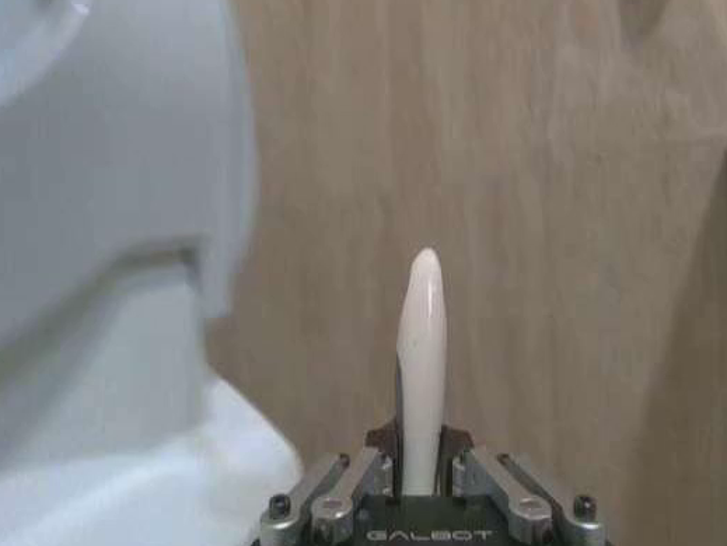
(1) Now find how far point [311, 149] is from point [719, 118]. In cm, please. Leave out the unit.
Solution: 44.6
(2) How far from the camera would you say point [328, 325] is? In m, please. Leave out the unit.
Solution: 0.596
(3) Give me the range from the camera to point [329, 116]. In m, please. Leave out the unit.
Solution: 0.580
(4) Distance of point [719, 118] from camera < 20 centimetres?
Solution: No
